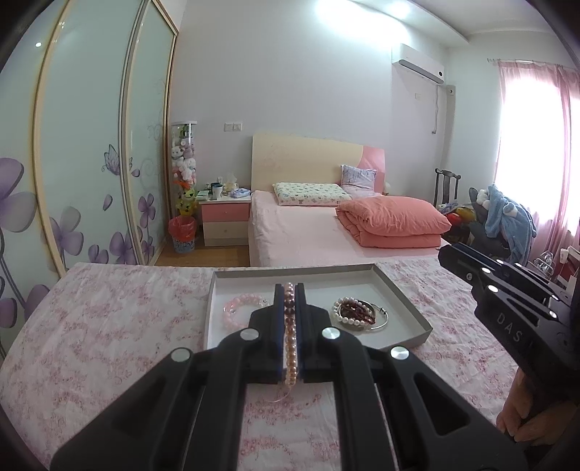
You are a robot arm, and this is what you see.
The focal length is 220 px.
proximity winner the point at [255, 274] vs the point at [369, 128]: The point at [255, 274].
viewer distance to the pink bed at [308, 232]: 142.1 cm.
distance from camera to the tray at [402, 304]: 34.7 cm.
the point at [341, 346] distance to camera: 7.2 cm.
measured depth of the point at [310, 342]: 7.9 cm.
